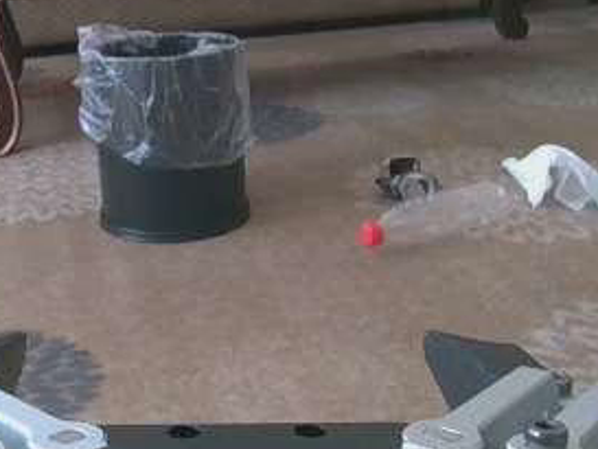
[request] What depth does the camera see the black trash bin near <169, 139> at (centimetres)?
[reply] 113.0 cm
[request] How far is it from the red cap near <371, 235> over to the crumpled white paper near <564, 176> (centimetres)?
[reply] 35.3 cm
[request] How far away does the red cap near <371, 235> sit from the point where this was shot (centimetres)?
[reply] 110.8 cm
[request] Taking depth into account, what's the distance between the black trash bin near <169, 139> and the spot at pixel <88, 82> (centimetres)?
[reply] 14.1 cm
[request] Is the spot at pixel <594, 93> farther from the camera than the spot at pixel <88, 82>, or is it the other way around?
[reply] the spot at pixel <594, 93>
[request] Compute the norm of the vector from the spot at pixel <117, 283> to the spot at pixel <112, 66>. Report lengths in centimetres.
[reply] 28.7 cm
[request] Which one's further back, the spot at pixel <263, 90> or the crumpled white paper near <564, 176>?
[reply] the spot at pixel <263, 90>
